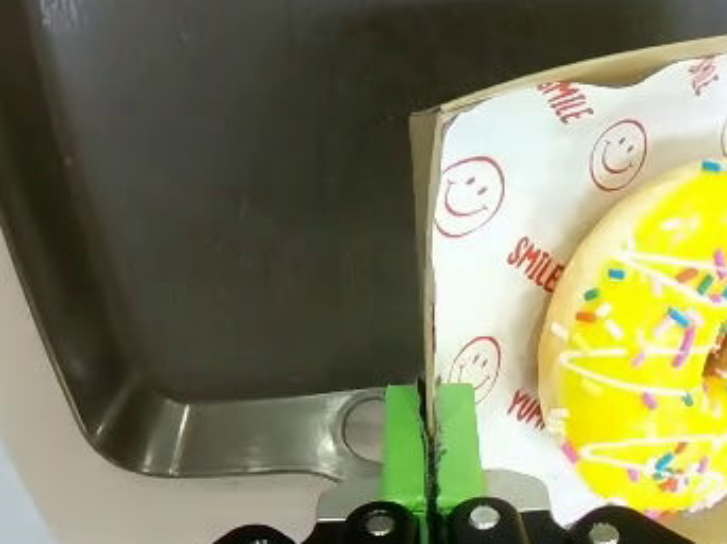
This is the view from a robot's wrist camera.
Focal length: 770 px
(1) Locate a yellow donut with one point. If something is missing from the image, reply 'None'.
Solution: (706, 322)
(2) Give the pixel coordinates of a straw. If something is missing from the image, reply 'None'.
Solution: None
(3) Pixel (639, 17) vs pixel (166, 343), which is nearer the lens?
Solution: pixel (639, 17)
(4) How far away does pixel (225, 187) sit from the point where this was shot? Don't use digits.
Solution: twenty-six centimetres
